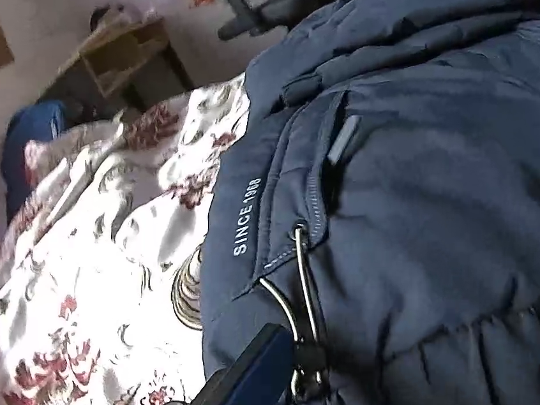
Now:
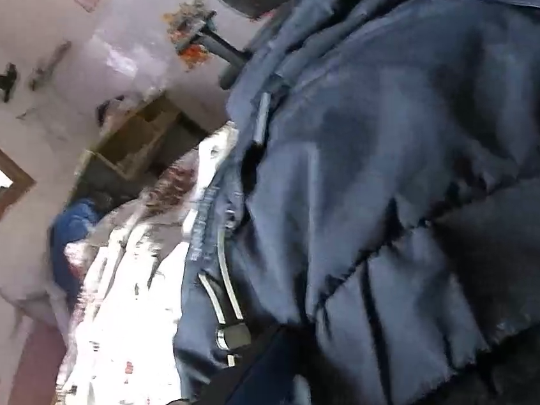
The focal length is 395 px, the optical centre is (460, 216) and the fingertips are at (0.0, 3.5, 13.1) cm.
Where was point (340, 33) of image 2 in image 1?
[396, 58]
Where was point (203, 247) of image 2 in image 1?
[255, 247]
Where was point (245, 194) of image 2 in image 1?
[327, 215]
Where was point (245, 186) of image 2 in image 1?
[326, 206]
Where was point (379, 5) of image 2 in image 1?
[437, 44]
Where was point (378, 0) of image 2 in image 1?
[437, 39]
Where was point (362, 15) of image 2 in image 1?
[420, 48]
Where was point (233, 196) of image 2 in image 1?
[305, 209]
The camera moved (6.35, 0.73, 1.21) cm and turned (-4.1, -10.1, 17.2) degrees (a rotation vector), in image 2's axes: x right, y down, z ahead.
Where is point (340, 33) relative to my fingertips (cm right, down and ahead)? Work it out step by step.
Match in image 1: (396, 58)
Lens distortion: too large to triangulate
Estimated depth ≈ 26.4 cm
Right of the camera ≈ -9.0 cm
Down from the camera ≈ -13.8 cm
Offset = (right, down, depth) − fingertips = (-9.0, -13.8, 26.4) − (0.0, 3.5, 13.1) = (-9.0, -17.3, 13.3) cm
Would the fingertips close on that exact spot? no
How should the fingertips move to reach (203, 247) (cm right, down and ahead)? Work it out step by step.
Match in image 1: (255, 247)
Lens distortion: too large to triangulate
Estimated depth ≈ 14.2 cm
Right of the camera ≈ -10.9 cm
Down from the camera ≈ 1.3 cm
Offset = (right, down, depth) − fingertips = (-10.9, 1.3, 14.2) − (0.0, 3.5, 13.1) = (-10.9, -2.2, 1.1) cm
Would the fingertips close on that exact spot? no
